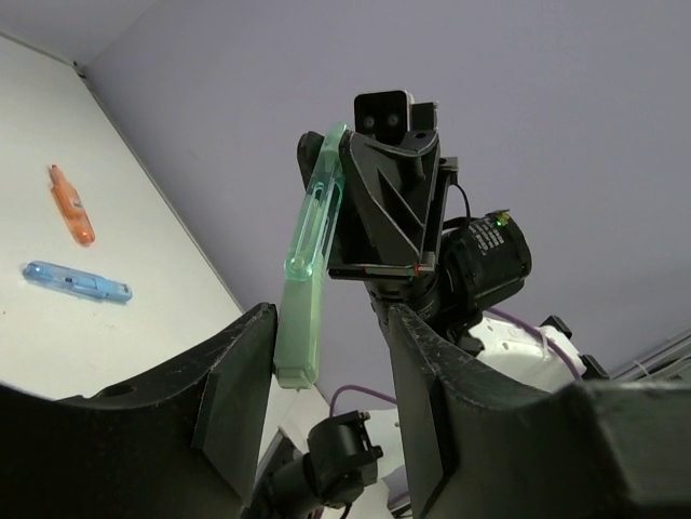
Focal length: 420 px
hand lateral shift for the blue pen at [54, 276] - 28.8 centimetres left.
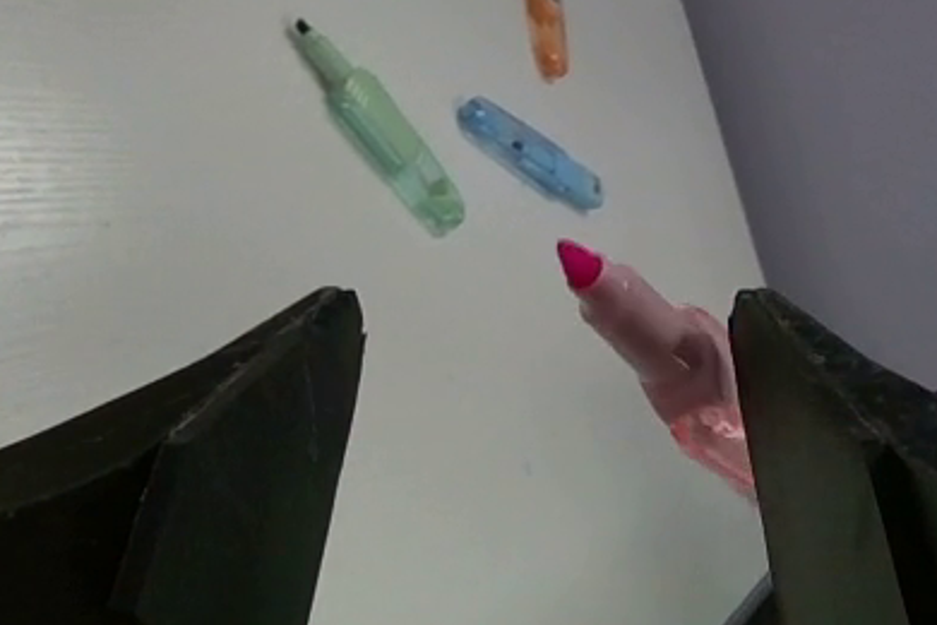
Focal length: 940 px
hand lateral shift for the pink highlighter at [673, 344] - 2.1 centimetres right.
